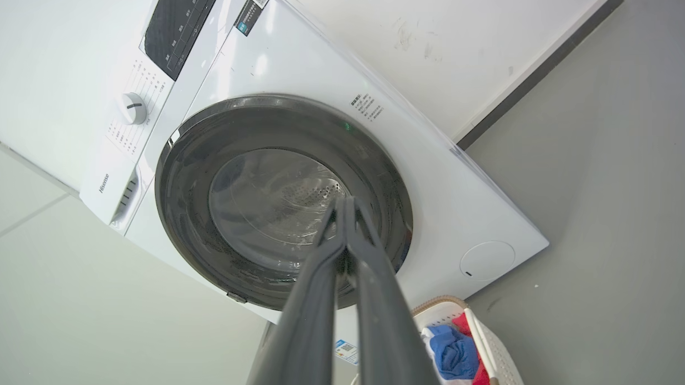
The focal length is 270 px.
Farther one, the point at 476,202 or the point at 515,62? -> Probably the point at 515,62.
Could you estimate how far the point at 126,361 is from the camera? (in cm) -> Its depth is about 99.6 centimeters.
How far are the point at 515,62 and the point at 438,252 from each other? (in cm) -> Straight line: 76.9 centimeters.
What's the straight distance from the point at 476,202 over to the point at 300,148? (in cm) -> Looks like 33.7 centimeters.
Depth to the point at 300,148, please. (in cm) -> 45.5 centimeters from the camera.
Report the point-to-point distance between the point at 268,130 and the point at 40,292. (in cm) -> roughly 121.8 centimeters
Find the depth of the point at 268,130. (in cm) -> Close to 43.5 centimeters.
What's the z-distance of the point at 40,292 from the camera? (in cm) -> The depth is 95.7 centimeters.
